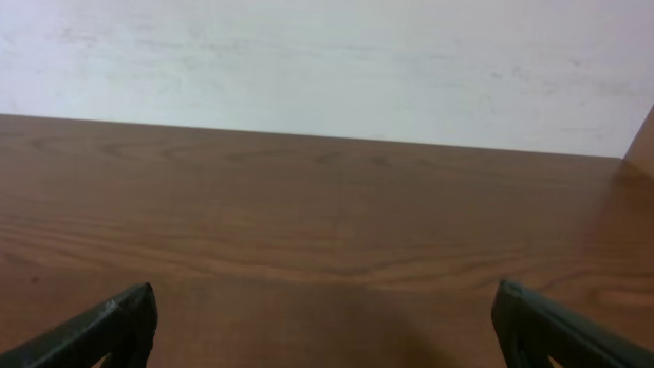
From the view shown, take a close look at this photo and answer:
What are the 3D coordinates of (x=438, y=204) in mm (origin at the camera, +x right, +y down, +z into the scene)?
(146, 27, 449)

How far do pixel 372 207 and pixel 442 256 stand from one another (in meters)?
0.105

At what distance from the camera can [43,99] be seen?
1.893 ft

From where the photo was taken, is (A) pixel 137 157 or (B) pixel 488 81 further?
(B) pixel 488 81

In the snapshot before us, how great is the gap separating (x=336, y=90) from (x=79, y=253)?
1.354ft

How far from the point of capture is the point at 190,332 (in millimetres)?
264

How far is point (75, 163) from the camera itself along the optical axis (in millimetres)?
465

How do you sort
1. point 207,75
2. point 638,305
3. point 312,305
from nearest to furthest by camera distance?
1. point 312,305
2. point 638,305
3. point 207,75

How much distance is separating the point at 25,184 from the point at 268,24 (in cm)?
38.5

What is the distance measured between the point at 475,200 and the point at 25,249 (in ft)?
1.691

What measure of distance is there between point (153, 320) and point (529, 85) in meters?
0.638

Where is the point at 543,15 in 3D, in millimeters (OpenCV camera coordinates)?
(322, -251, 510)

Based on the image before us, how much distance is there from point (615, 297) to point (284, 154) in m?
0.430

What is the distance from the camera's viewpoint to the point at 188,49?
52.8cm

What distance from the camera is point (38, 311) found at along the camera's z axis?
0.267 metres

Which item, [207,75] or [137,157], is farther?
[207,75]

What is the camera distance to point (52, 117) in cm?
59.3

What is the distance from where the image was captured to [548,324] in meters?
0.074

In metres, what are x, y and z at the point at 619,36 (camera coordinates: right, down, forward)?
(0.448, -0.226, 0.528)

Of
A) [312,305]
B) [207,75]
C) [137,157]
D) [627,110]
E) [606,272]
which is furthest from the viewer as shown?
[627,110]

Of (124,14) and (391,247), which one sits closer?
(391,247)

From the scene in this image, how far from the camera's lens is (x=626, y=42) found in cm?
53.2

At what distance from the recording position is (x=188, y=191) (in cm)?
42.9
